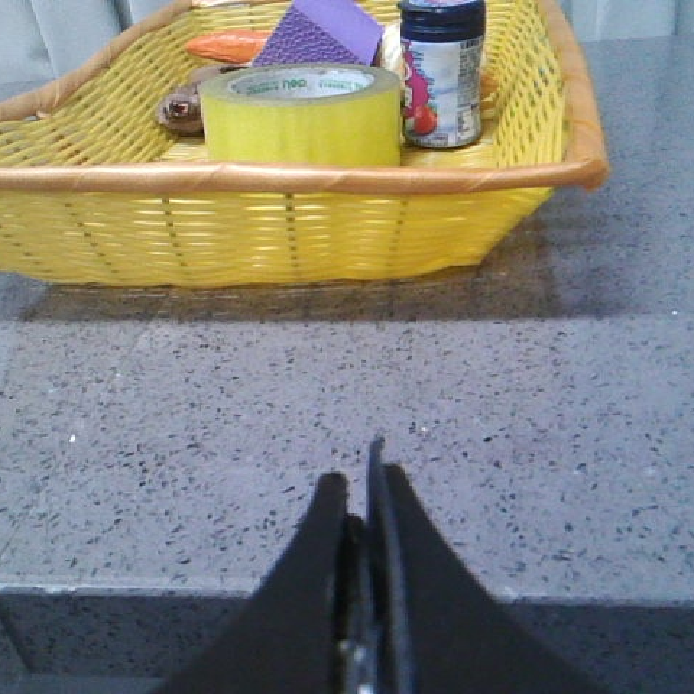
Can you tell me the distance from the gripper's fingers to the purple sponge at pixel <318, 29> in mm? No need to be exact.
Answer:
About 387 millimetres
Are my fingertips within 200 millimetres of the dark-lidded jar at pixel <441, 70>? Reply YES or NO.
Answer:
NO
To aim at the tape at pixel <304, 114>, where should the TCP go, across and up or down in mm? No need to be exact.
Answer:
Left: 27 millimetres, then up: 47 millimetres
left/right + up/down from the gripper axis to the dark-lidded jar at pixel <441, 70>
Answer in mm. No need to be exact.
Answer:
Right: 46 millimetres, then up: 67 millimetres
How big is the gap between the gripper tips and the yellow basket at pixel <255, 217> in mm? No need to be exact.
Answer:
About 174 millimetres
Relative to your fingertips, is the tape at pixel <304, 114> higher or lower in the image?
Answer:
Higher
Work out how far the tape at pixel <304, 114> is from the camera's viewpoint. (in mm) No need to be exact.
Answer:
About 352 millimetres
